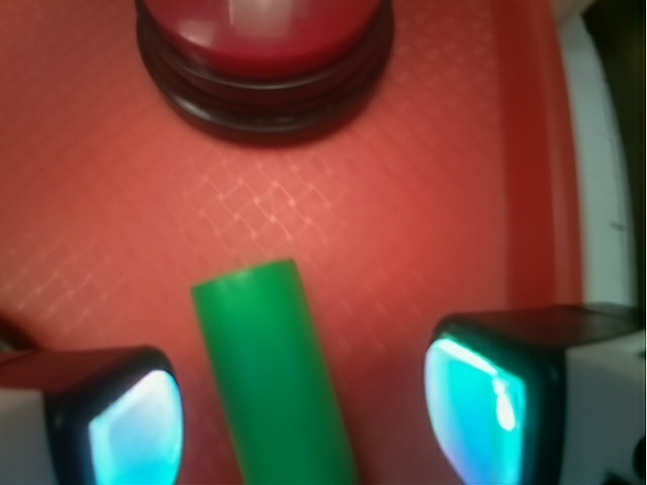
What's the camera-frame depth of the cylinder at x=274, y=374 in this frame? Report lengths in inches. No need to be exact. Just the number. 4
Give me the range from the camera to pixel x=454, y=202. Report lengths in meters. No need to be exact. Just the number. 0.13
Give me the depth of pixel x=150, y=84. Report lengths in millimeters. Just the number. 130
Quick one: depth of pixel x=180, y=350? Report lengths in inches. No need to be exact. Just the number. 5
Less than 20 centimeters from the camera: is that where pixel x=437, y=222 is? Yep.
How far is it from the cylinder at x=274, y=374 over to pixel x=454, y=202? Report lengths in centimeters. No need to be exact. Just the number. 9
